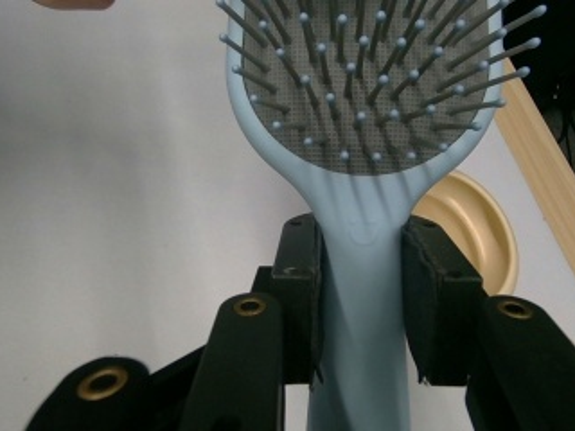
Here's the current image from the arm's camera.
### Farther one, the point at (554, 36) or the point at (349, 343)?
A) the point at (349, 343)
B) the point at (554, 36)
B) the point at (554, 36)

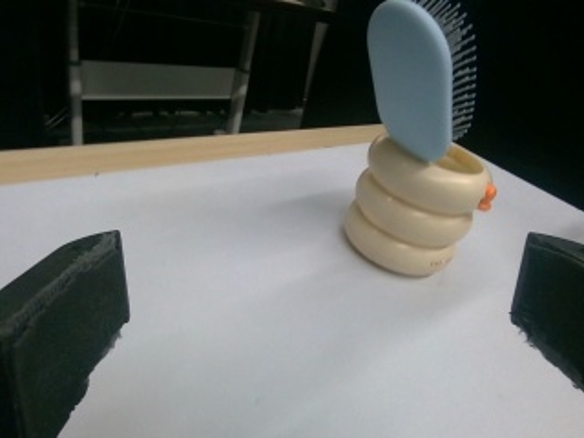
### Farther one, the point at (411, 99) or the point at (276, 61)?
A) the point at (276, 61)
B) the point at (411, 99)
A) the point at (276, 61)

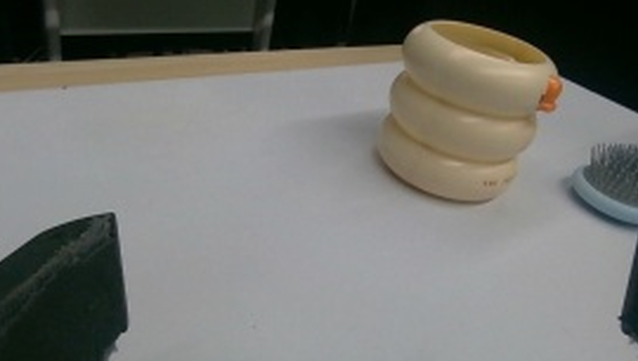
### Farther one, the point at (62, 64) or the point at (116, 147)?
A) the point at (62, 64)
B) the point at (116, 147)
A) the point at (62, 64)

